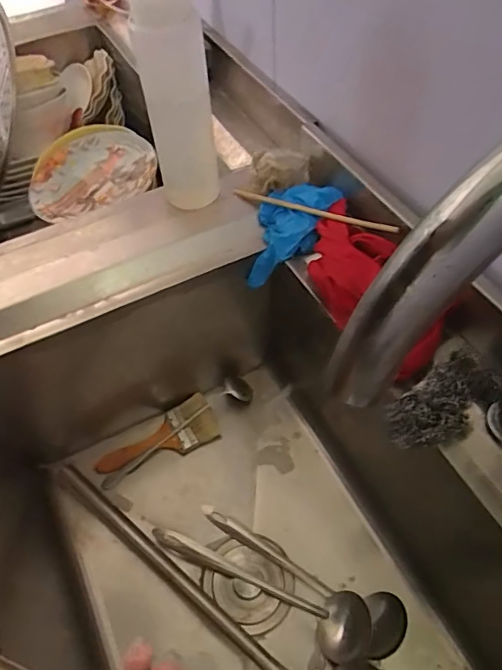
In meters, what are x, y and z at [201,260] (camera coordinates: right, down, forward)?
(-0.056, -0.084, 0.564)

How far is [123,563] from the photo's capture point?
61.7cm

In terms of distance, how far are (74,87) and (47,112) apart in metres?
0.158

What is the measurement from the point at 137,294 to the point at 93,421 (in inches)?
8.89

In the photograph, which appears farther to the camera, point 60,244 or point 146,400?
point 146,400

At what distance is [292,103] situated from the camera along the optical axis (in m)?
0.614

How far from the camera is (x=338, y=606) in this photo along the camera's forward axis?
0.573 m

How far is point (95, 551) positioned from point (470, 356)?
1.637 ft

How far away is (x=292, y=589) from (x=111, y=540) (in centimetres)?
23.5

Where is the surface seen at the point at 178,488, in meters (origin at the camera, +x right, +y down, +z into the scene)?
(-0.099, 0.209, 0.673)

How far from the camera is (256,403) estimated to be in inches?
28.99

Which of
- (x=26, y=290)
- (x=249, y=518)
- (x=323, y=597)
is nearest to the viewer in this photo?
(x=26, y=290)

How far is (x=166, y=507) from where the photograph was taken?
2.165 feet

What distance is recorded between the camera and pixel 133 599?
0.592m

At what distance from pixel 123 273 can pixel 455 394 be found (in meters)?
0.362

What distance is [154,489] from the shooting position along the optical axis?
676mm

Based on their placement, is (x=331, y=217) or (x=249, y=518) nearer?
(x=331, y=217)

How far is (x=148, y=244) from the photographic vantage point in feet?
1.876

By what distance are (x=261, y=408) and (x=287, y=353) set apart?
0.322ft

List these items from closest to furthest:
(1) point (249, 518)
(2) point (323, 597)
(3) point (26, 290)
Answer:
(3) point (26, 290), (2) point (323, 597), (1) point (249, 518)

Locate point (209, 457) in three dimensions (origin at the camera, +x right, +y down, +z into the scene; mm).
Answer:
(-59, 175, 707)

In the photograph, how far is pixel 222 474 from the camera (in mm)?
690
